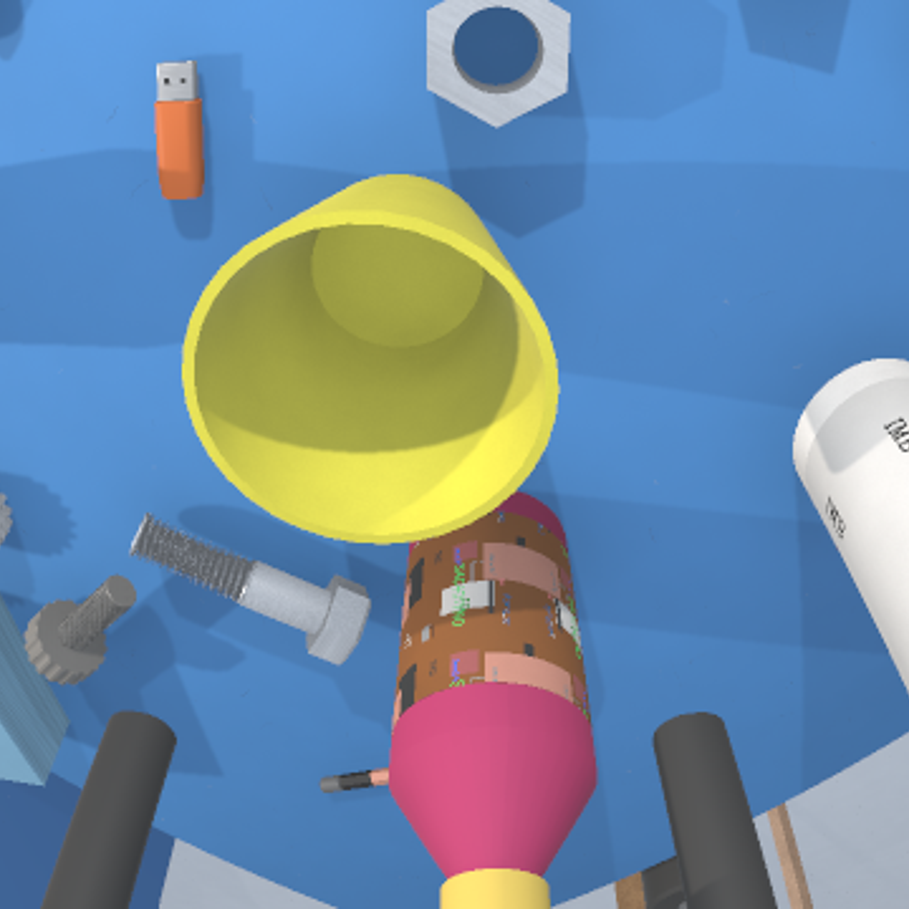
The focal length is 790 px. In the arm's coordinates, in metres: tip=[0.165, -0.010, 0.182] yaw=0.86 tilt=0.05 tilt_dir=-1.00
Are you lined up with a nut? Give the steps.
Nut: at (498, 102)
Where the gripper would land: (443, 299)
Offset right in the image ≈ 0.018 m
Offset up in the image ≈ 0.067 m
Image right, in the arm's axes = (cos(yaw), sin(yaw)) = (cos(0.86), sin(0.86)) = (0.652, 0.758)
Image up, in the arm's axes = (-sin(yaw), cos(yaw)) = (-0.758, 0.652)
Move = offset right * image right + offset up * image up = 0.018 * (0.652, 0.758) + 0.067 * (-0.758, 0.652) = (-0.039, 0.057) m
Target = tip + move = (0.165, -0.010) + (-0.039, 0.057) = (0.126, 0.047) m
Length of the move = sqrt((-0.039)^2 + 0.057^2) = 0.069 m
Lined up (within 0.02 m)? 0.069 >= 0.02, so no
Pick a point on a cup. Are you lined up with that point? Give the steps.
Cup: at (372, 367)
Where the gripper would land: (443, 299)
Offset right in the image ≈ -0.023 m
Offset up in the image ≈ -0.017 m
Image right, in the arm's axes = (cos(yaw), sin(yaw)) = (cos(0.86), sin(0.86)) = (0.652, 0.758)
Image up, in the arm's axes = (-sin(yaw), cos(yaw)) = (-0.758, 0.652)
Move = offset right * image right + offset up * image up = -0.023 * (0.652, 0.758) + (-0.017) * (-0.758, 0.652) = (-0.002, -0.029) m
Target = tip + move = (0.165, -0.010) + (-0.002, -0.029) = (0.163, -0.039) m
Length of the move = sqrt((-0.002)^2 + (-0.029)^2) = 0.029 m
Lined up (within 0.02 m)? 0.029 >= 0.02, so no
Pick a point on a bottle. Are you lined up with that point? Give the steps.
Bottle: at (493, 705)
Where the gripper would land: (443, 299)
Offset right in the image ≈ 0.015 m
Offset up in the image ≈ -0.078 m
Image right, in the arm's axes = (cos(yaw), sin(yaw)) = (cos(0.86), sin(0.86)) = (0.652, 0.758)
Image up, in the arm's axes = (-sin(yaw), cos(yaw)) = (-0.758, 0.652)
Move = offset right * image right + offset up * image up = 0.015 * (0.652, 0.758) + (-0.078) * (-0.758, 0.652) = (0.069, -0.039) m
Target = tip + move = (0.165, -0.010) + (0.069, -0.039) = (0.234, -0.049) m
Length of the move = sqrt(0.069^2 + (-0.039)^2) = 0.079 m
Lined up (within 0.02 m)? 0.079 >= 0.02, so no
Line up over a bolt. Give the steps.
Bolt: at (266, 589)
Where the gripper would land: (443, 299)
Offset right in the image ≈ -0.074 m
Offset up in the image ≈ -0.112 m
Image right, in the arm's axes = (cos(yaw), sin(yaw)) = (cos(0.86), sin(0.86)) = (0.652, 0.758)
Image up, in the arm's axes = (-sin(yaw), cos(yaw)) = (-0.758, 0.652)
Move = offset right * image right + offset up * image up = -0.074 * (0.652, 0.758) + (-0.112) * (-0.758, 0.652) = (0.037, -0.129) m
Target = tip + move = (0.165, -0.010) + (0.037, -0.129) = (0.202, -0.139) m
Length of the move = sqrt(0.037^2 + (-0.129)^2) = 0.134 m
Already lined up (within 0.02 m)? 0.134 >= 0.02, so no
